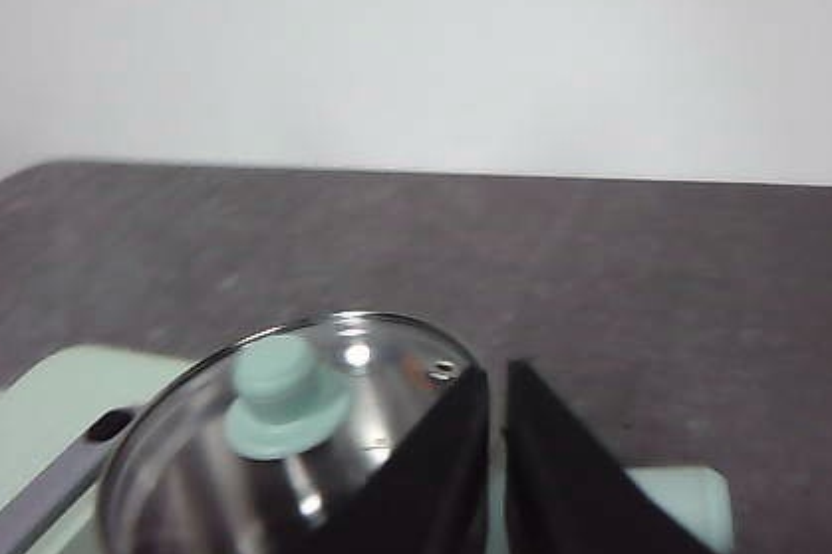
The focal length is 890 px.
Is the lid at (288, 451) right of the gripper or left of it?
Left.

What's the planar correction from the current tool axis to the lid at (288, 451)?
Left: 7.6 centimeters / down: 14.1 centimeters.

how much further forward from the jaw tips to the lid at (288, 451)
Approx. 16.8 centimeters.

